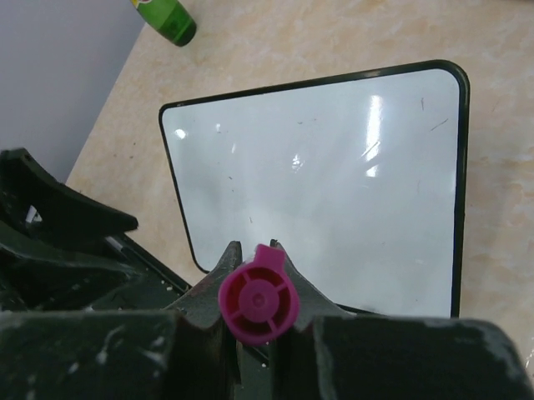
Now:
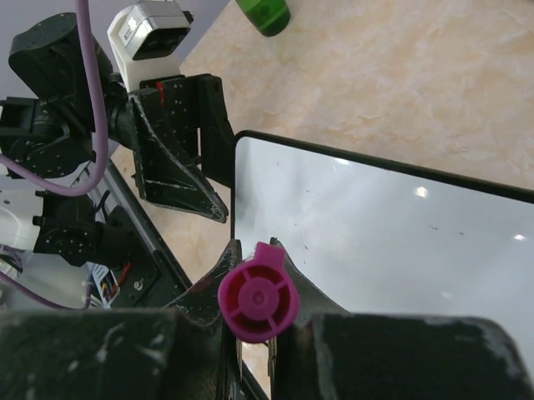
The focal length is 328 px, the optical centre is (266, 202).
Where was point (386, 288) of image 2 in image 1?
[288, 182]
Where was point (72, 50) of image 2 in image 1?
moved
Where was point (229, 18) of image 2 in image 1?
[146, 40]
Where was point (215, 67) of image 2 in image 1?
[142, 82]
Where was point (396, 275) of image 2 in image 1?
[291, 169]
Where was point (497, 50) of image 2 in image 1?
[349, 13]
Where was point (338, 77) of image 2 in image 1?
[243, 63]
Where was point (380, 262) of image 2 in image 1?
[279, 165]
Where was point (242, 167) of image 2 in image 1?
[171, 135]
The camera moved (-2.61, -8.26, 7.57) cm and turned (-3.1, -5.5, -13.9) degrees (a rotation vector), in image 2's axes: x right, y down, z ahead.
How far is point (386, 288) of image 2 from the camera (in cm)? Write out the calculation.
Match in image 1: (288, 182)
Lens distortion: small
With the camera's turn undone = (288, 182) rotated by (3.1, 5.5, 13.9) degrees = (326, 174)
Disparity in y = 174 − 288 = -114 px
Pixels from centre = 174 − 202 = -28 px
Depth = (focal length × move down − pixels from centre × move ahead) ÷ disparity = (328 × (-8.26) − (-28) × 7.57) ÷ (-114) = (-2709.28 − (-211.96)) ÷ (-114) = -2497.32 ÷ (-114) = 21.9 cm
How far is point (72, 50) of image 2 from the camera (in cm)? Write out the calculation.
Match in image 1: it moved, so can't triangulate
Depth by eye ≈ 26.6 cm
